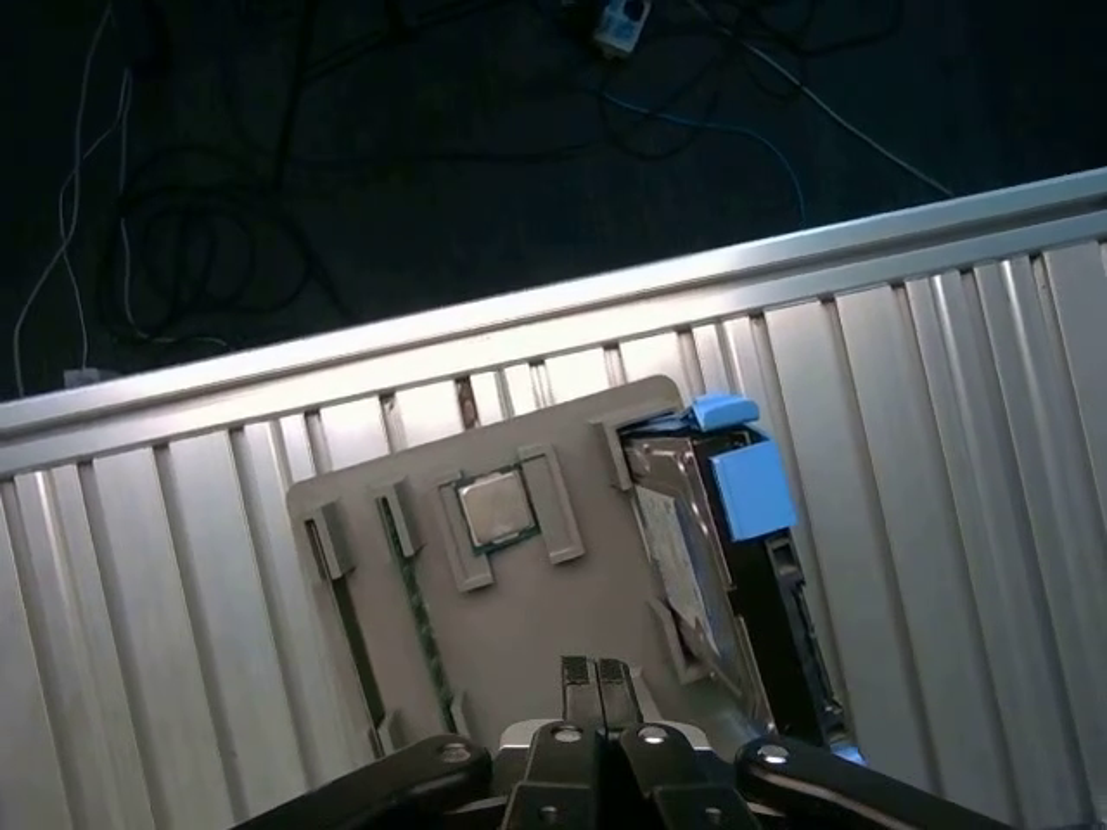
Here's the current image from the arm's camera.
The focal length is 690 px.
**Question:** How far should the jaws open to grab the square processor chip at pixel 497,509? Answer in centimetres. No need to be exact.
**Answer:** 3 centimetres

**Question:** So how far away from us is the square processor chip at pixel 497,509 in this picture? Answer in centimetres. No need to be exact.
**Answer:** 34 centimetres

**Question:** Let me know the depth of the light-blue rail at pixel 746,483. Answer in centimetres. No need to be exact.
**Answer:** 20 centimetres

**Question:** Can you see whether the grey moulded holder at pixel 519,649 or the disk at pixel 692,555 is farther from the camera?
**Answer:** the grey moulded holder

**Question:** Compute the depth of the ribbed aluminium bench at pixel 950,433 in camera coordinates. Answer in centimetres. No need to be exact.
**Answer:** 37 centimetres

